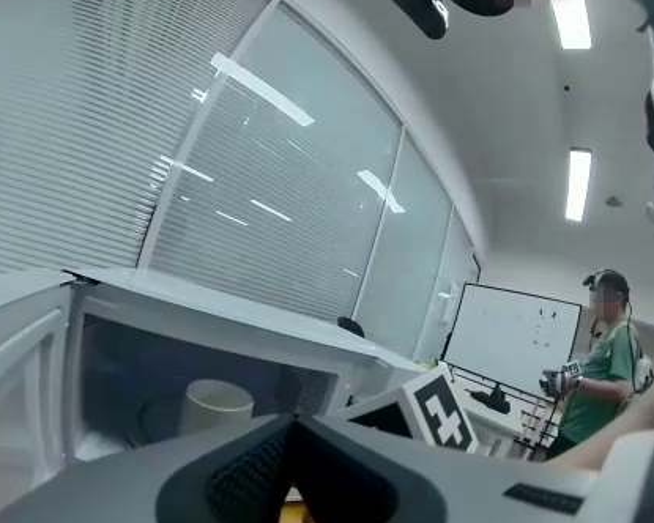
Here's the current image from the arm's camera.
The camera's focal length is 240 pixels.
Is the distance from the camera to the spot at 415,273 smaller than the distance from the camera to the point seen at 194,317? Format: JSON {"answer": false}
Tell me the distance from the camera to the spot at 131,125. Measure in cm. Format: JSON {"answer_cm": 55.6}
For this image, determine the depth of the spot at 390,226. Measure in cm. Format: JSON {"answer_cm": 152.3}
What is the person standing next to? A whiteboard on a stand
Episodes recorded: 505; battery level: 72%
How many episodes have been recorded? 505 episodes
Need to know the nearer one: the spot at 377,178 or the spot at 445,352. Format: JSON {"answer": "spot at 377,178"}
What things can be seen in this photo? Whiteboard, person, glass panels, blinds, ceiling lights, black-and-white marker, gripper
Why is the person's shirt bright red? The person's shirt is not red; it is green.
